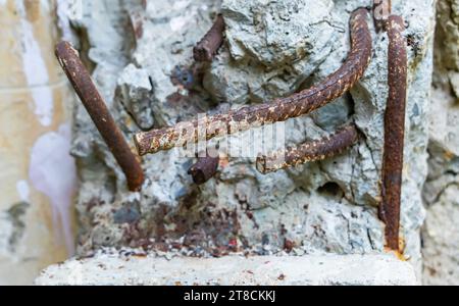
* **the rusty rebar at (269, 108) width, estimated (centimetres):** 1.8
